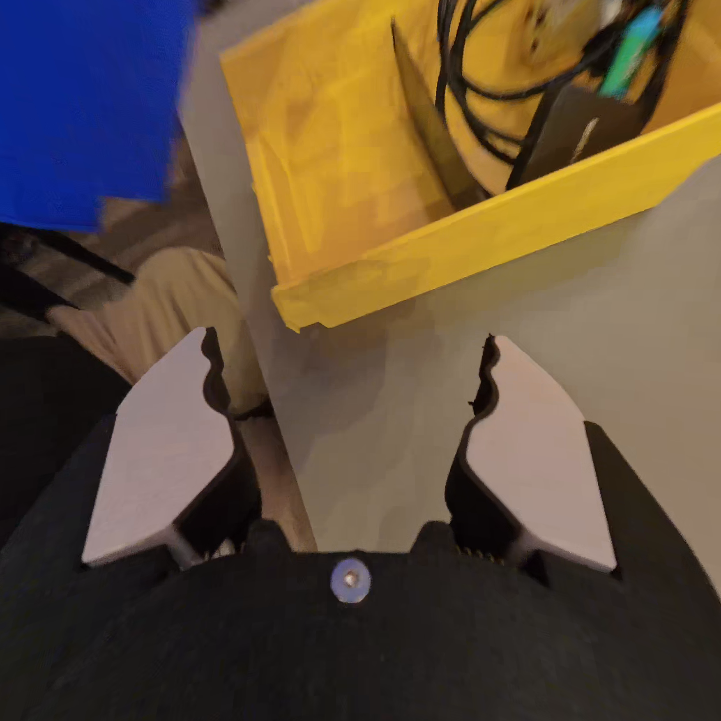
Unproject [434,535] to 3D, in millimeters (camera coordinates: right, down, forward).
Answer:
(13, 31, 60)

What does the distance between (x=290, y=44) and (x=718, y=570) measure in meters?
0.448

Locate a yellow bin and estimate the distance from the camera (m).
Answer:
[383, 180], 0.306 m

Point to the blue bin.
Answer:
[63, 86]

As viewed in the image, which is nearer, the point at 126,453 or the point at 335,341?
the point at 126,453

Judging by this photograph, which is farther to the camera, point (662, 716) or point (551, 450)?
point (551, 450)

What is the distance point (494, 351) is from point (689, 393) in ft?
0.651

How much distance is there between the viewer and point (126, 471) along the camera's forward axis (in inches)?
2.67

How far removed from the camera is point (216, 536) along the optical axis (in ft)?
0.221

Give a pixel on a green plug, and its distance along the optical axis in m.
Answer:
(626, 61), 0.179 m

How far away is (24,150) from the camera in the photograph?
0.105 meters

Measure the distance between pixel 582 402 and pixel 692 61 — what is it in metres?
0.213

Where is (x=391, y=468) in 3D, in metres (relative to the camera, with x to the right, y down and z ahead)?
(0.023, 0.079, 0.249)

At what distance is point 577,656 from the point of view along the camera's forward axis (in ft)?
0.145

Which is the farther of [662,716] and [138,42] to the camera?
[138,42]

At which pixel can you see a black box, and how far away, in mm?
(588,137), 197 mm

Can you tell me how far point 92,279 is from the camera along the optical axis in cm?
132.6

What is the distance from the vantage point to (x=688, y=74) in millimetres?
201

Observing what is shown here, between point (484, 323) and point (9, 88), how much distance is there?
263 mm

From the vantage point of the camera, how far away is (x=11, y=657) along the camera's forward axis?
0.044 meters

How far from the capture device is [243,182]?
353mm
